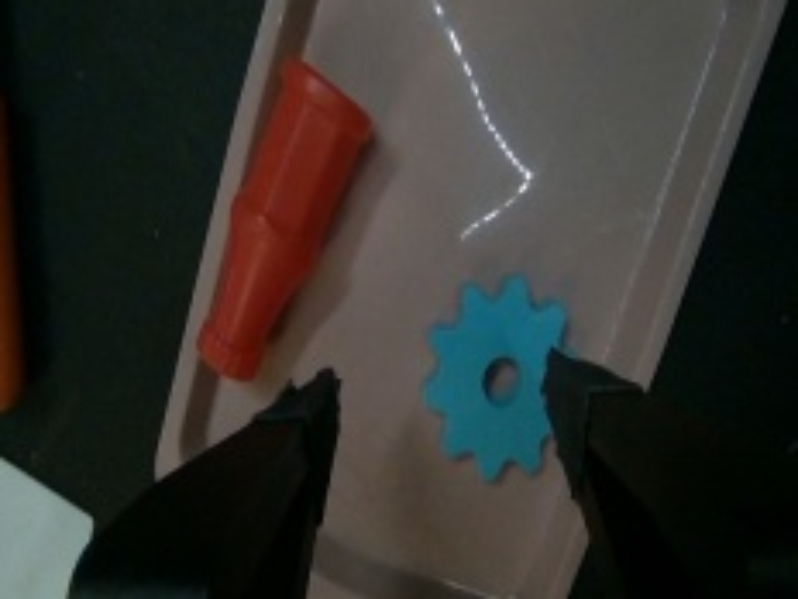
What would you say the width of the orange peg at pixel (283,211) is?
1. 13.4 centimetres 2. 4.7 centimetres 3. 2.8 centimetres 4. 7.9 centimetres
3.
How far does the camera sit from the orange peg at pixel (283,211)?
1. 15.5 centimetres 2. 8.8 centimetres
1.
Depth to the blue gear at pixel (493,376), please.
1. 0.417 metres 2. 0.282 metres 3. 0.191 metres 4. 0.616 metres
3.
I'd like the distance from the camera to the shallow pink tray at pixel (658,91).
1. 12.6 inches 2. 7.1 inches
2.
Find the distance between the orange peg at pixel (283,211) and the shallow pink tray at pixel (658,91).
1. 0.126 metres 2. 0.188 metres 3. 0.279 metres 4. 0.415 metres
1.
